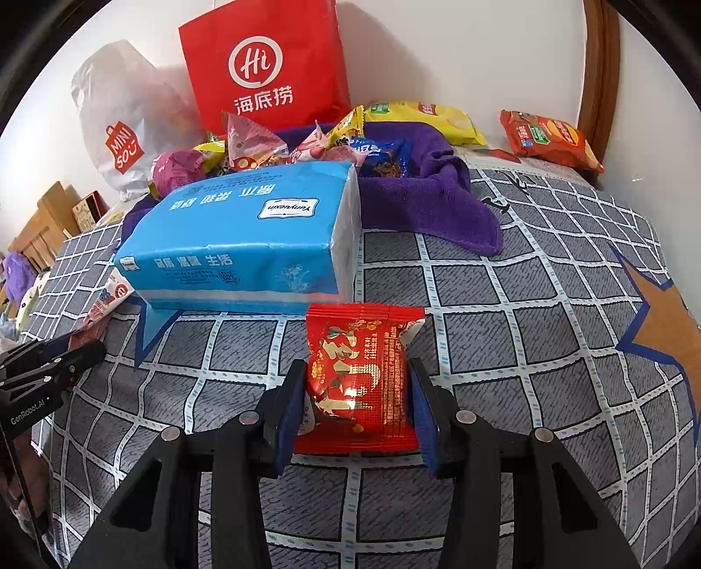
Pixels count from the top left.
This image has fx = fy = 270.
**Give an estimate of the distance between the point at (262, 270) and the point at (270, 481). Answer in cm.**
approximately 9.3 centimeters

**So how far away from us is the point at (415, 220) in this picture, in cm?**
approximately 18.1 centimeters

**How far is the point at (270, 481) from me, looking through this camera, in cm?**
approximately 8.9 centimeters

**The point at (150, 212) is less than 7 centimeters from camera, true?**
nope

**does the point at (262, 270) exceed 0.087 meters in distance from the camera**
yep

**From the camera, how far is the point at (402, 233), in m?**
approximately 0.187 meters

